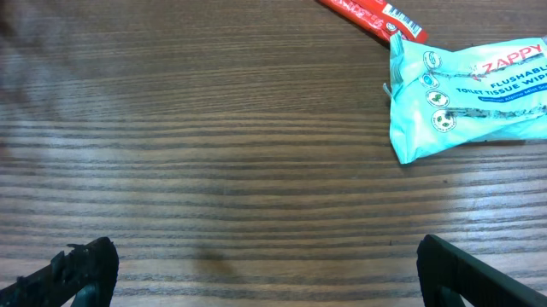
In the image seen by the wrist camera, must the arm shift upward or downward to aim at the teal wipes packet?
up

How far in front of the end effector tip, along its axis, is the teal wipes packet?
4.0 inches

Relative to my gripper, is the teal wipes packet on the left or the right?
right

